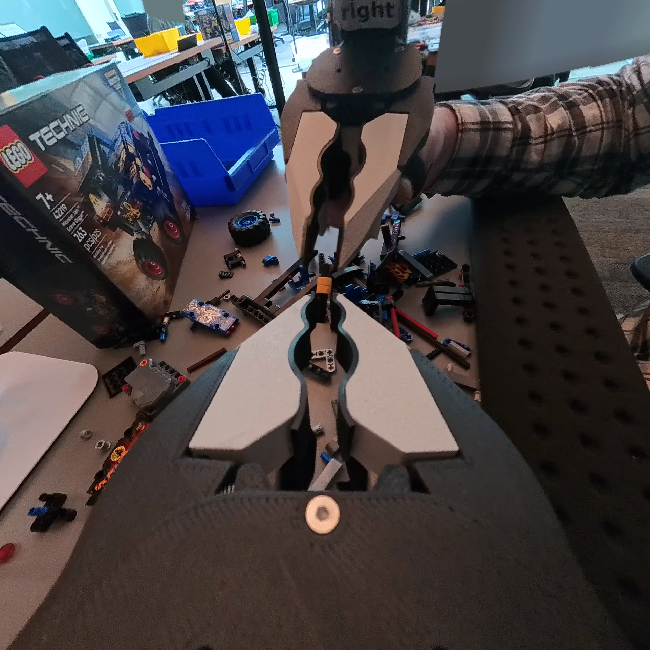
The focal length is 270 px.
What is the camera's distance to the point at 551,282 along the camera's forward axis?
0.768ft

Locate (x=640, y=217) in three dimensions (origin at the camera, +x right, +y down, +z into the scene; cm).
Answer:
(148.1, -50.3, 128.1)

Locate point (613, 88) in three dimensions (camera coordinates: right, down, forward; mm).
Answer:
(263, -215, 249)

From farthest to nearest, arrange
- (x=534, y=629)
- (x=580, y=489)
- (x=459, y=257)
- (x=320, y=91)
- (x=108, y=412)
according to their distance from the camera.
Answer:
(x=459, y=257) > (x=108, y=412) > (x=320, y=91) > (x=580, y=489) > (x=534, y=629)

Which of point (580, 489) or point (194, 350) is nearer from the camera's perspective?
point (580, 489)

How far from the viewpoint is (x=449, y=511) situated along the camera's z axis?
49mm

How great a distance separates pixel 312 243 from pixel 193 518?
0.437ft

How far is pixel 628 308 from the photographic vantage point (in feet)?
3.31

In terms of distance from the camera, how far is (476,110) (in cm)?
25.5

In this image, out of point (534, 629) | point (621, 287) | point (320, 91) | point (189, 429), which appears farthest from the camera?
point (621, 287)

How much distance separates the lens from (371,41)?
17.8cm

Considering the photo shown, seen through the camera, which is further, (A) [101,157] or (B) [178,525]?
(A) [101,157]

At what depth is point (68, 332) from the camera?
324mm

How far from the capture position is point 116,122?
11.56 inches

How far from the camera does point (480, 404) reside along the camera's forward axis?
195mm

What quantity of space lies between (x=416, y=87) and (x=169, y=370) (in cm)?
28.1

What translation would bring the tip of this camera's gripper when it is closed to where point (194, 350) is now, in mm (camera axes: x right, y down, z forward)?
(-133, 42, 125)

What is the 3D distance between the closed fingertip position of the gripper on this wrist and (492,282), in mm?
177

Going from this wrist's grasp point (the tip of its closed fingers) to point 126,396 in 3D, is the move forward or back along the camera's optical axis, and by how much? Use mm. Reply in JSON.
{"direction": "forward", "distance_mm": 104}

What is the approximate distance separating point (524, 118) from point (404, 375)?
0.32 meters

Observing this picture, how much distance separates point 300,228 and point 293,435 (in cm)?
11.6

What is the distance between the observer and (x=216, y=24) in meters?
2.22

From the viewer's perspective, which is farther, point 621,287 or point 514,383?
point 621,287

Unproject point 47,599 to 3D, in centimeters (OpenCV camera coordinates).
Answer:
(-4.4, 4.3, 4.3)

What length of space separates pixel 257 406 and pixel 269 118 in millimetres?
608

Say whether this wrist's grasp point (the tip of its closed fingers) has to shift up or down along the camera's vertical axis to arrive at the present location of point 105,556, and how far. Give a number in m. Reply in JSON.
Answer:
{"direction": "down", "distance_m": 0.056}

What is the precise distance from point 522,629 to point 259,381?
0.228 ft
